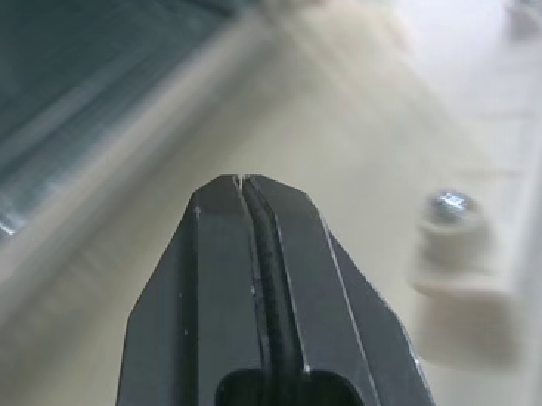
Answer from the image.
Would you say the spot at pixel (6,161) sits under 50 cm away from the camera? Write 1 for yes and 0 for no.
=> 1
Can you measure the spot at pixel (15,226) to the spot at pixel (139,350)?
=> 14.6 cm
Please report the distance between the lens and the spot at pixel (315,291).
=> 6.8 cm
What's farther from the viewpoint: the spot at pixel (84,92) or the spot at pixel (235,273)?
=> The spot at pixel (84,92)
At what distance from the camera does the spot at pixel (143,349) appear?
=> 6.3 cm
